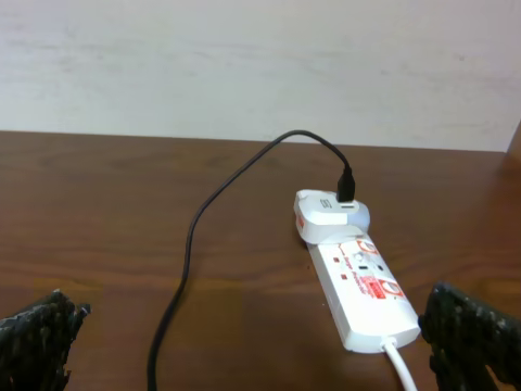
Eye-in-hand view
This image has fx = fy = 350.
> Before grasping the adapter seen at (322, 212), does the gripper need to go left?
Nope
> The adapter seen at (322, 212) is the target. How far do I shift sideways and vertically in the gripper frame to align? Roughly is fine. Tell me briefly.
It's 8 cm right and 9 cm down.
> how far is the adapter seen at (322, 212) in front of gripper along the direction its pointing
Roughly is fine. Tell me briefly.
About 24 cm.
